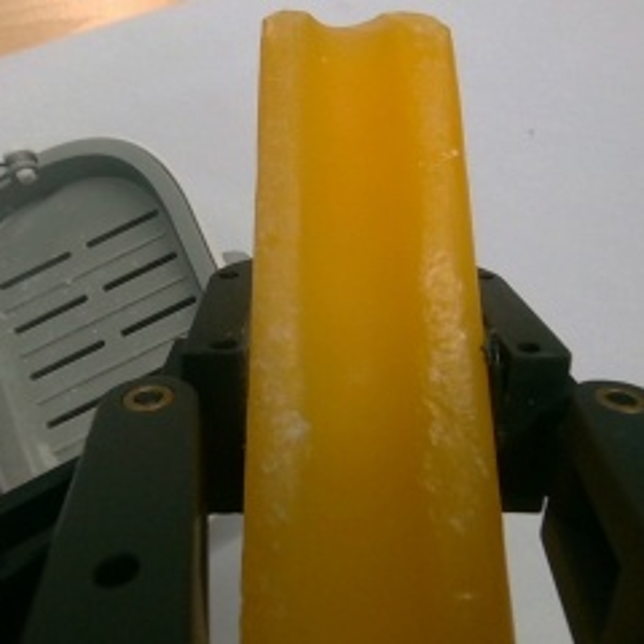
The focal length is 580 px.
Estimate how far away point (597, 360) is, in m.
0.244
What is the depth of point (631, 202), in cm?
27.3
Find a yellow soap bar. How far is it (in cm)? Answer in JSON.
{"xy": [374, 570], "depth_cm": 6.8}
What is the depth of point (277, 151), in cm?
8.7
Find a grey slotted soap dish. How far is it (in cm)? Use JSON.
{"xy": [55, 275], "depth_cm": 18.9}
